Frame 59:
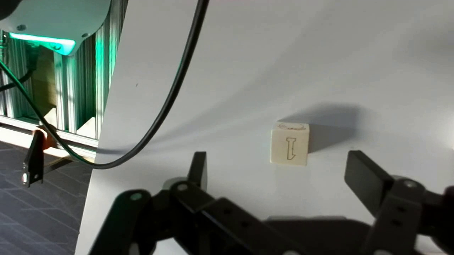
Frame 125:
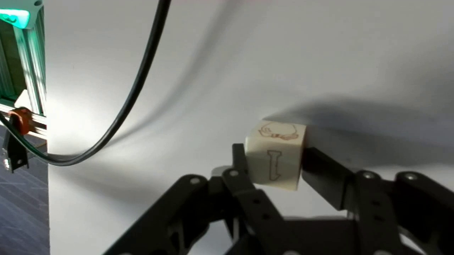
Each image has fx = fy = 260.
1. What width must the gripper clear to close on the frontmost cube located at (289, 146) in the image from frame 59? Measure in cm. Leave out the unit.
3.1
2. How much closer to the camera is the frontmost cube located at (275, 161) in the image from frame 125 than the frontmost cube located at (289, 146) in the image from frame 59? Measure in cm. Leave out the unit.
7.1
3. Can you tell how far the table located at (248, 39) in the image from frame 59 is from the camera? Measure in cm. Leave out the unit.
23.0
